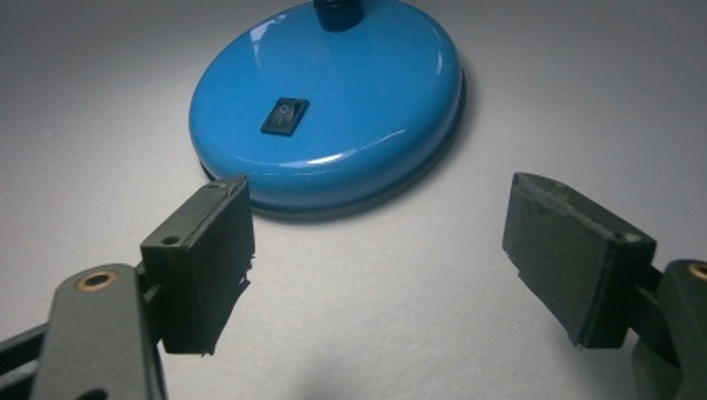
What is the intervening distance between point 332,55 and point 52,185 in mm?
175

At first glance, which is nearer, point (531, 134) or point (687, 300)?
point (687, 300)

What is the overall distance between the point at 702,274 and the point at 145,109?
26.4 centimetres

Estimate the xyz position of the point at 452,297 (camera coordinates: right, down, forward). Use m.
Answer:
(0.036, 0.035, 0.130)

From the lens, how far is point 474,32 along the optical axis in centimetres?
21.0

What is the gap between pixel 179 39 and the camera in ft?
0.89

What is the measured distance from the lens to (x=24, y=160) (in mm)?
223

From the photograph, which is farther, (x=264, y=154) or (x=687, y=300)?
(x=264, y=154)

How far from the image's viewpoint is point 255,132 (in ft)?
0.53

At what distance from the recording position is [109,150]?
213 mm

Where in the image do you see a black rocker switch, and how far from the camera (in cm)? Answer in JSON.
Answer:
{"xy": [284, 115], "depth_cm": 16.0}

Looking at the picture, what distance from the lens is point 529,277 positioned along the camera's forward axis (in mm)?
90

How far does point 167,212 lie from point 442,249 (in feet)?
0.43

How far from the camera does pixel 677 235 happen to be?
0.418 feet

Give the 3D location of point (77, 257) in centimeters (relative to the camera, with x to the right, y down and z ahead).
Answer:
(-13.2, 2.8, 17.3)

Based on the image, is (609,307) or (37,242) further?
(37,242)

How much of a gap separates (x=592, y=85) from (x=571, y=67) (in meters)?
0.02

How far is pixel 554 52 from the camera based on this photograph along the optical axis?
0.19 m
